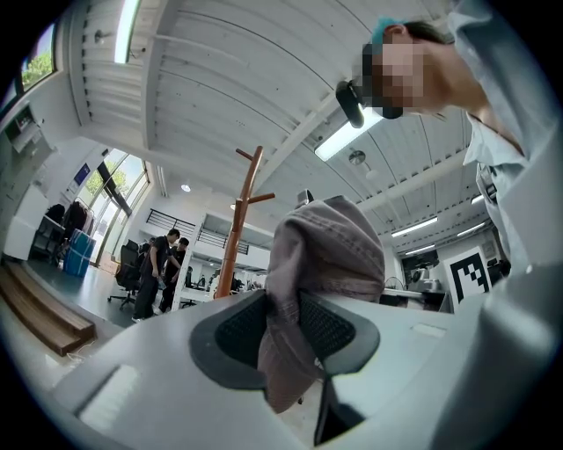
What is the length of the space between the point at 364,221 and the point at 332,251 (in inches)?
1.79

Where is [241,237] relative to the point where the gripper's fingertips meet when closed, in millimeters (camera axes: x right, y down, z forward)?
(-589, 143, 1767)

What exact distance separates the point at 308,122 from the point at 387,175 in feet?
5.41

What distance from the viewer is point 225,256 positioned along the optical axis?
309 mm

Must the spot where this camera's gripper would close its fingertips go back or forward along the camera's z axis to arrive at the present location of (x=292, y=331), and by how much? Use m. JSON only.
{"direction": "back", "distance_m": 0.026}

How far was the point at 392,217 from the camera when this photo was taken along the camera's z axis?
2777mm

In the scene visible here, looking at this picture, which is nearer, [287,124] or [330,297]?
[330,297]

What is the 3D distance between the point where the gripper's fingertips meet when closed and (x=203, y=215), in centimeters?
141.3

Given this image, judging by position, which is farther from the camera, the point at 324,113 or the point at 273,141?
the point at 273,141

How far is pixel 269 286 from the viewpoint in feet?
0.32

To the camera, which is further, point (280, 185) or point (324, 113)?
point (280, 185)

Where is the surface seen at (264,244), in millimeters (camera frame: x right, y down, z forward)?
(-270, 324, 2062)

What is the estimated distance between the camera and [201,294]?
1.06 meters

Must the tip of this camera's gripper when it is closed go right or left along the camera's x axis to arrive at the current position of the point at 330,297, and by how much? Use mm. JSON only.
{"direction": "right", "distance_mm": 23}

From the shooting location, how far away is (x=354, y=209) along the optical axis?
0.370ft

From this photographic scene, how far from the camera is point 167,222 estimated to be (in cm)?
486.8

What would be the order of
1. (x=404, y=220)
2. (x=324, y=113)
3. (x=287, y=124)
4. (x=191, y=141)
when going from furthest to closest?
(x=404, y=220) > (x=191, y=141) > (x=287, y=124) > (x=324, y=113)

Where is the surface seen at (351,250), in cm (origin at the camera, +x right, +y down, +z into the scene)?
(5.5, 2.1, 9.6)

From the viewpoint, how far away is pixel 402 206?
2.38 meters

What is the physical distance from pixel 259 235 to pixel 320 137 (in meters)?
1.54

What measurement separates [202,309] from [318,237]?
9.0cm

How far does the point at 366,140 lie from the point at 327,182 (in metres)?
0.92

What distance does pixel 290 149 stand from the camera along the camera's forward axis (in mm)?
1526

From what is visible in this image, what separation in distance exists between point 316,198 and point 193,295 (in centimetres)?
247.2

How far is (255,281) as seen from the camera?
4769 mm

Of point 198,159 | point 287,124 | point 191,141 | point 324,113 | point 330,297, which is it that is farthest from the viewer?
point 198,159

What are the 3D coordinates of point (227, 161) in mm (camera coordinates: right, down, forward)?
(-871, -1019, 1938)
